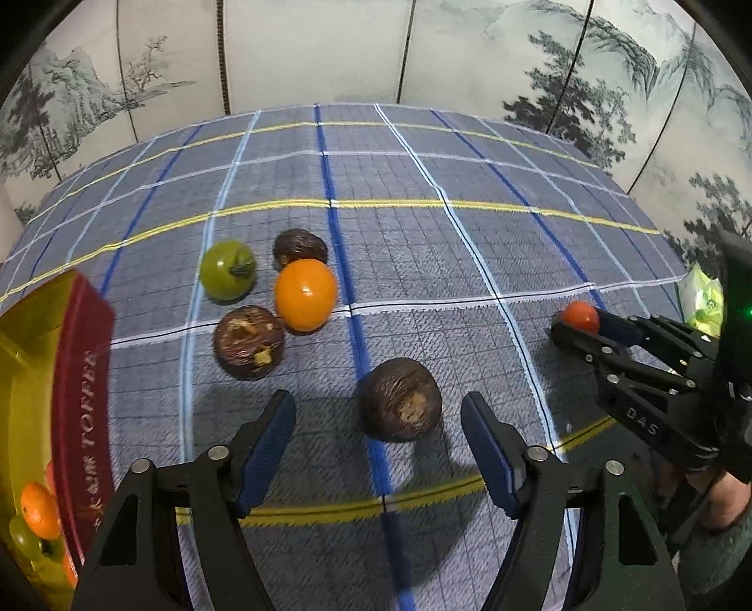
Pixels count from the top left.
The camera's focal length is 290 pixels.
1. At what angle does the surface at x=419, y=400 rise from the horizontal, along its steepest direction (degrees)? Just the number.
25
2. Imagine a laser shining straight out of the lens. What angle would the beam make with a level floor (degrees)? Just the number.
54
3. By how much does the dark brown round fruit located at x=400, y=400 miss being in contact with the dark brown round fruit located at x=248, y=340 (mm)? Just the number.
43
